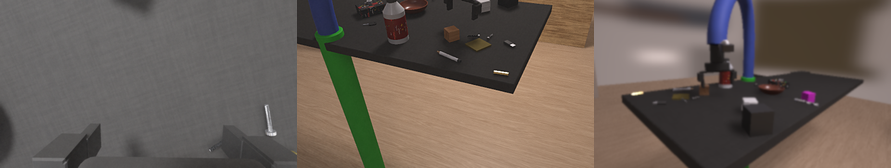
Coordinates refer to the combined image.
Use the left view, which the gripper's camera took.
Taken left-right from the claw, the bolt seen at (269, 122) is located 11.6 cm to the right.
The estimated depth of the bolt seen at (269, 122) from the camera is 16.0 cm.
